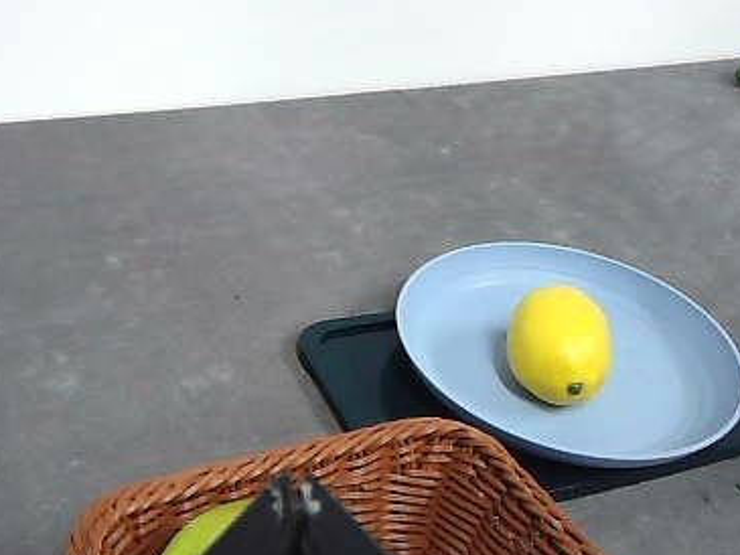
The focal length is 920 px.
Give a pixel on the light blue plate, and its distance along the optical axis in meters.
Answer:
(666,404), 0.553 meters

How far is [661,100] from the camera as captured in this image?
980 millimetres

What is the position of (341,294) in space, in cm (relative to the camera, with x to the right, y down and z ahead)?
(-1.9, 1.1, 61.2)

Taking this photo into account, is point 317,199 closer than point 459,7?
Yes

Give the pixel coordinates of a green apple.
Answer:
[189,551]

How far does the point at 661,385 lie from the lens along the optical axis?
0.57 metres

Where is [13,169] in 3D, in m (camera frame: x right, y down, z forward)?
(-0.271, -0.083, 0.687)

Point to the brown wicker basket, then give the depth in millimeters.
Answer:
[483,525], 408 millimeters

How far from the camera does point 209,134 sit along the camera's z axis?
78.2cm

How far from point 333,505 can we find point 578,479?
0.40 metres

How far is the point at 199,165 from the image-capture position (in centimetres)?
73.4

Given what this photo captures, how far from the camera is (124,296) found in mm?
575

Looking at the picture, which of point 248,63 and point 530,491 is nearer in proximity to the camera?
point 530,491

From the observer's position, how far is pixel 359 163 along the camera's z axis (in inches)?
30.53

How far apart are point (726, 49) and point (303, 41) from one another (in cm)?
53.3

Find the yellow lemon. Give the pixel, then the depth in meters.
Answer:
[562,343], 0.507 meters

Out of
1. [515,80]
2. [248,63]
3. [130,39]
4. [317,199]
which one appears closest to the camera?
[317,199]

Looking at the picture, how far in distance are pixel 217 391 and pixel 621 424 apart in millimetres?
229

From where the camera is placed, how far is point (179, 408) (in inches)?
19.60

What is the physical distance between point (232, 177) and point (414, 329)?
0.24 m

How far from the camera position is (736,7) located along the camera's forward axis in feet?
3.52
